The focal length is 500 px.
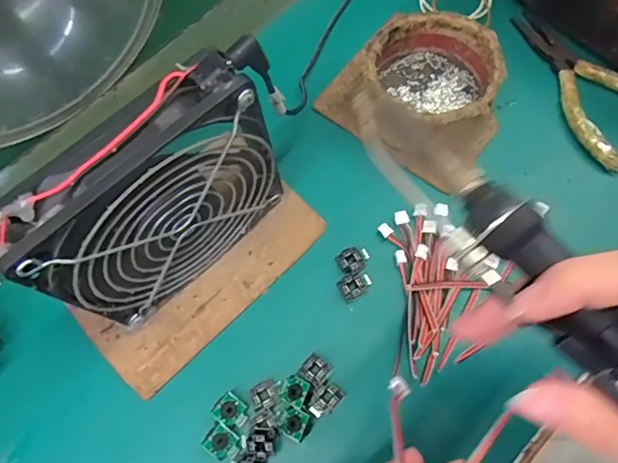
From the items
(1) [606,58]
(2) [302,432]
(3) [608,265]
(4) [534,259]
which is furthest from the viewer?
(1) [606,58]

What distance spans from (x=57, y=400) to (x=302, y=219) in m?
0.172

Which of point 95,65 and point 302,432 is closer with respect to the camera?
point 302,432

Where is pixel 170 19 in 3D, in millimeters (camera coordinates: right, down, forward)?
(-109, -168, 403)

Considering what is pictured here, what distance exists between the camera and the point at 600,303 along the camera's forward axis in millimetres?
144

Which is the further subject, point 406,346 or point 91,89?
point 91,89

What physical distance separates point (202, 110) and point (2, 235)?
0.087 meters

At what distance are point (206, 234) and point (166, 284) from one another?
36 mm

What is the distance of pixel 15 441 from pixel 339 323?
188 millimetres

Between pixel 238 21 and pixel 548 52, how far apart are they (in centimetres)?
22.0

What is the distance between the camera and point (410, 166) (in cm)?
31.9

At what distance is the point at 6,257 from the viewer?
0.186m

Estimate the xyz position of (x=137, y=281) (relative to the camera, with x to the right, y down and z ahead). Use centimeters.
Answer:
(-8.5, 2.5, 25.4)

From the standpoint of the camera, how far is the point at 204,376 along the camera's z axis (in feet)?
0.928

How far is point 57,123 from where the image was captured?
1.125ft

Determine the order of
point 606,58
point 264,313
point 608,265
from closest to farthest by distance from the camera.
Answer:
point 608,265
point 264,313
point 606,58

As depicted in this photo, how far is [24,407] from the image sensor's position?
287mm

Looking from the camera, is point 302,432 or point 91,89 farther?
point 91,89

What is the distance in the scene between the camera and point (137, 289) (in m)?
0.261

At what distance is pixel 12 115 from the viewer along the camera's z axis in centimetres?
31.7

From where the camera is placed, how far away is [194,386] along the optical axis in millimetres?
281

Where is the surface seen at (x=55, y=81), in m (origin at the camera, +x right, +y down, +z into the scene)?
(-0.158, -0.094, 0.323)

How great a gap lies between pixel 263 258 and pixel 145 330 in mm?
79
